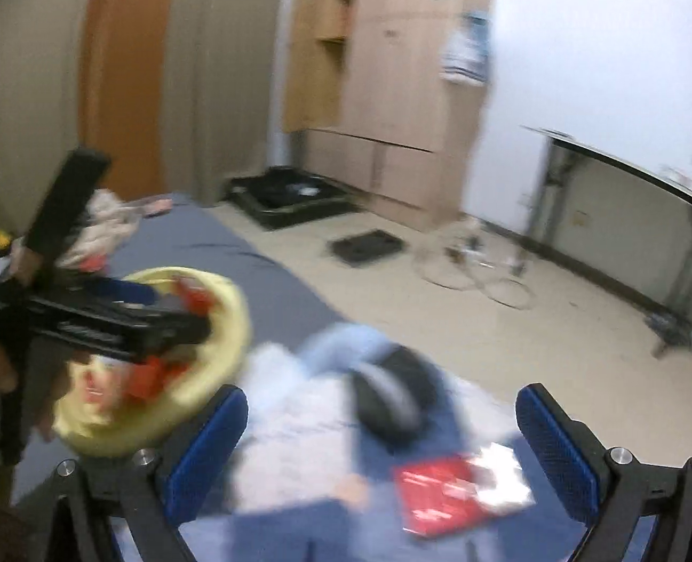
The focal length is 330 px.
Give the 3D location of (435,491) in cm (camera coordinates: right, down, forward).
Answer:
(5.9, 14.5, 19.2)

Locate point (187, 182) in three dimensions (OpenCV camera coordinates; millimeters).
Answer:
(-960, -592, 1783)

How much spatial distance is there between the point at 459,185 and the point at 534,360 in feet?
4.292

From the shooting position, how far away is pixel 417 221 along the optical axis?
1941 millimetres

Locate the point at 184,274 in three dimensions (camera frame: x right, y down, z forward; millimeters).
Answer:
(-192, -9, 364)

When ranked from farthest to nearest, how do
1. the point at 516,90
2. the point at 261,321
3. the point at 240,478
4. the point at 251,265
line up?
the point at 516,90 → the point at 251,265 → the point at 261,321 → the point at 240,478

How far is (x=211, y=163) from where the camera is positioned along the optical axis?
188.3 centimetres

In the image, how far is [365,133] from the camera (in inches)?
76.03

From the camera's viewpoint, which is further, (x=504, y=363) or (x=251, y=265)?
(x=504, y=363)

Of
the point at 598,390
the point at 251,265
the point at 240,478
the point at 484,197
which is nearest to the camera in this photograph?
the point at 240,478

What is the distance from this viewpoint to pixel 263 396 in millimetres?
276

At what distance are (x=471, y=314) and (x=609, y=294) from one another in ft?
3.313

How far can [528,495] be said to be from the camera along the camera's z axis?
0.180 m

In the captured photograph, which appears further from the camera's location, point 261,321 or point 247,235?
point 247,235

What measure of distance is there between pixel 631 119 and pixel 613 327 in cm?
111.6

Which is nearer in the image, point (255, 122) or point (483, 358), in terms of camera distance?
point (483, 358)

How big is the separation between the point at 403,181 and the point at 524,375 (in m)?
1.317

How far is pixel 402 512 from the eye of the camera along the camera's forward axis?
0.190m

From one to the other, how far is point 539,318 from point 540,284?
1.021 ft

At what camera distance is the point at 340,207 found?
6.810ft

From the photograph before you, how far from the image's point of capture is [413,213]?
1938mm

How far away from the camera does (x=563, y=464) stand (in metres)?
0.066

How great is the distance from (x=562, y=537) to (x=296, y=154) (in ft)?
8.575
